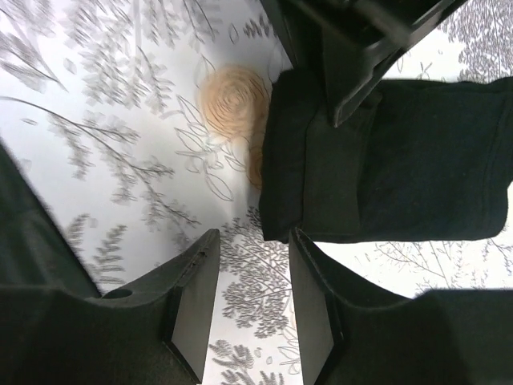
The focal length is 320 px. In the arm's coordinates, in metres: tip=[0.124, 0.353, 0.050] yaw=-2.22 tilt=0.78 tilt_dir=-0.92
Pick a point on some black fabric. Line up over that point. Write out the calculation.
Black fabric: pixel (415, 168)
Where the gripper would land: (238, 220)
Offset right in the image ≈ 0.104 m
Offset up in the image ≈ 0.030 m
Image right, in the arm's axes = (cos(yaw), sin(yaw)) = (cos(-2.22), sin(-2.22)) = (-0.605, -0.797)
Image up, in the arm's axes = (-sin(yaw), cos(yaw)) = (0.797, -0.605)
Move = offset right × image right + offset up × image up = 0.104 × (-0.605, -0.797) + 0.030 × (0.797, -0.605) = (-0.039, -0.101) m
Goal = tip + move = (0.124, 0.353) + (-0.039, -0.101) = (0.085, 0.252) m
Length of the move = √((-0.039)² + (-0.101)²) = 0.108 m
Lined up already (within 0.02 m)? 0.108 ≥ 0.02, so no
